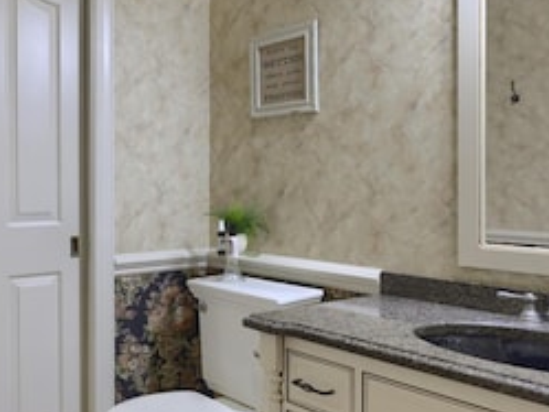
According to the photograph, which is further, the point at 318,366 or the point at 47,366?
the point at 47,366

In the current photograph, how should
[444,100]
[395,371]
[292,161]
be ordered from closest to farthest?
[395,371], [444,100], [292,161]

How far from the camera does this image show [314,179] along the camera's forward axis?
7.37ft

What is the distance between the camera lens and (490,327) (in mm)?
1636

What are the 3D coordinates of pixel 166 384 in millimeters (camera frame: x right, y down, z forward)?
(-477, 763, 2470)

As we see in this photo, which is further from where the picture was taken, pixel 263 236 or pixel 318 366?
pixel 263 236

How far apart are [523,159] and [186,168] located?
130 centimetres

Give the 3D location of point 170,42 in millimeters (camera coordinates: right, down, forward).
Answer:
(-461, -707, 2476)

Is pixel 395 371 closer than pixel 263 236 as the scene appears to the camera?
Yes

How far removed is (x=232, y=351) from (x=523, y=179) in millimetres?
1092

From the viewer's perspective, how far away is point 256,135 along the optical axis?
2.45m

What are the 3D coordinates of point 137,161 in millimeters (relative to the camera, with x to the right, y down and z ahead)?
(-582, -184, 2372)

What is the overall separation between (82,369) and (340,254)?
1.10 meters

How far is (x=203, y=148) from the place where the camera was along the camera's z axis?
2.63m

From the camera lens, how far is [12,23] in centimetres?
199

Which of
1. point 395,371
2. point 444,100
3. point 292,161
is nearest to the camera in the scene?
point 395,371

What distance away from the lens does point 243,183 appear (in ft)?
8.24

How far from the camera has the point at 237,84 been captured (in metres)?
2.51

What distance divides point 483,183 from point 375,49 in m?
0.57

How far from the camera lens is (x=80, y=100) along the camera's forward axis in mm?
2209

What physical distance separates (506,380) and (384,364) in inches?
10.3

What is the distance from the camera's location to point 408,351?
1.33 meters

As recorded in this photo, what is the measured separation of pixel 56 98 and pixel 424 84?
50.9 inches
